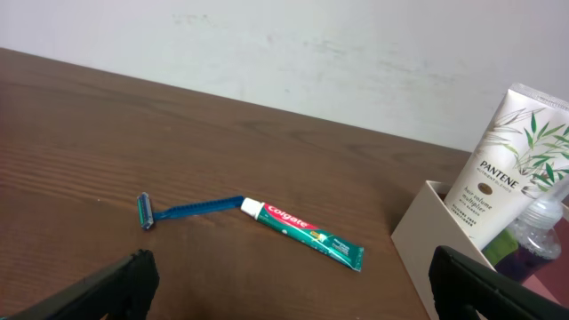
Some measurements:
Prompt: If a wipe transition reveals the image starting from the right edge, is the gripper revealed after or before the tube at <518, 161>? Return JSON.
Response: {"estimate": "after"}

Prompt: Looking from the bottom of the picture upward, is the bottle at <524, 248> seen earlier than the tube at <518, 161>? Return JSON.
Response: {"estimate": "yes"}

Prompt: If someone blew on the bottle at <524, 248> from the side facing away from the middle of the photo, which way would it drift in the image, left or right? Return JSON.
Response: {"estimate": "left"}

